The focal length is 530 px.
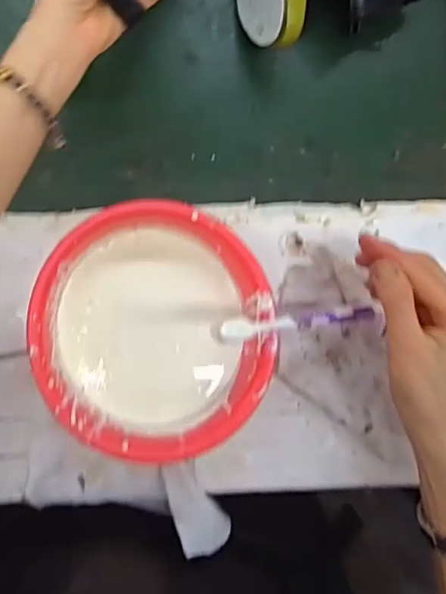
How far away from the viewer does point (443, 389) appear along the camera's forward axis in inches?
16.61

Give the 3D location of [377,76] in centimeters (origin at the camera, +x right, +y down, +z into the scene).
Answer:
(16.8, -24.4, 57.4)

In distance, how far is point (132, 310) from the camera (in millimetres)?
471

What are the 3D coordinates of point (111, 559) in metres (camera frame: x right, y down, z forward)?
(-0.105, 0.221, 0.526)

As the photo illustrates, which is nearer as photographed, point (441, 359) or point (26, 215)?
point (441, 359)

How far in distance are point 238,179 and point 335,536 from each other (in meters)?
0.366

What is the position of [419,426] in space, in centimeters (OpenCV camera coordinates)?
(13.1, 8.1, 43.8)

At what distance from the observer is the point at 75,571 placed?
1.713 ft

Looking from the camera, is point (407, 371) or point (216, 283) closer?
point (407, 371)

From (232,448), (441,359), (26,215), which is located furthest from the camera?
(232,448)

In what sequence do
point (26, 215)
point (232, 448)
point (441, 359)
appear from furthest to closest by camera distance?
point (232, 448) → point (26, 215) → point (441, 359)

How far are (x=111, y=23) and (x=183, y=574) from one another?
18.39 inches

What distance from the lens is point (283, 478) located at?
1.767 ft

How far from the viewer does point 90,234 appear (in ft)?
1.380

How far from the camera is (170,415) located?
0.473 m

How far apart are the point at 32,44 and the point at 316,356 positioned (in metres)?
0.361

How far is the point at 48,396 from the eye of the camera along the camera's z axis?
16.31 inches

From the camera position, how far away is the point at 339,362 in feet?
1.737

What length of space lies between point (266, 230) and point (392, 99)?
0.710ft

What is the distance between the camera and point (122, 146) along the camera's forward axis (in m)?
0.532

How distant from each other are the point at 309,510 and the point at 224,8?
52.4 cm

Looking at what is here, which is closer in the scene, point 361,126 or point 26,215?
point 26,215

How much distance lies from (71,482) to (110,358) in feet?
0.369
